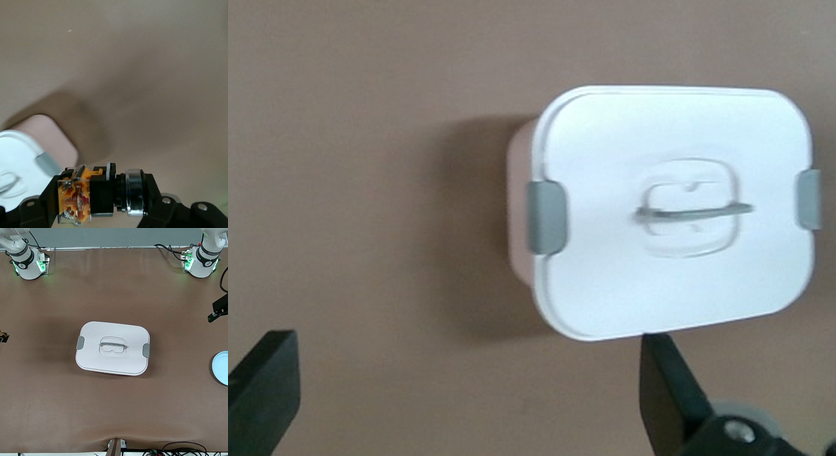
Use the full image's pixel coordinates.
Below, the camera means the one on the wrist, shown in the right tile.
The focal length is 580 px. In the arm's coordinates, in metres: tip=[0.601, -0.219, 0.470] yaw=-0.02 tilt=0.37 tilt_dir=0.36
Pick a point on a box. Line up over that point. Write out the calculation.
Box: at (668, 208)
Where the gripper would land: (342, 227)
Gap right in the picture ≈ 0.296 m
Gap up in the picture ≈ 0.017 m
Picture right, in the arm's axes = (cos(yaw), sin(yaw)) = (cos(-0.02), sin(-0.02)) = (1.000, -0.020)
Picture up, in the arm's axes = (-sin(yaw), cos(yaw)) = (0.020, 1.000)
Move = gap right * picture right + gap up * picture up = 0.296 * (1.000, -0.020) + 0.017 * (0.020, 1.000) = (0.296, 0.011) m
Target = tip + move = (0.601, -0.219) + (0.296, 0.011) = (0.897, -0.208) m
Length of the move = sqrt(0.296^2 + 0.011^2) = 0.296 m
Lined up to begin with (within 0.02 m)? 0.296 >= 0.02, so no
